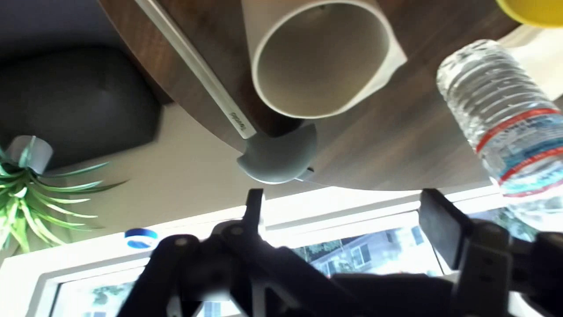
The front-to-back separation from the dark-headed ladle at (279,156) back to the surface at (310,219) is 722 mm.
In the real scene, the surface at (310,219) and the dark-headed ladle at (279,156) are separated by 751 mm, point to point.
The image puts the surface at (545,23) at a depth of 215 mm.
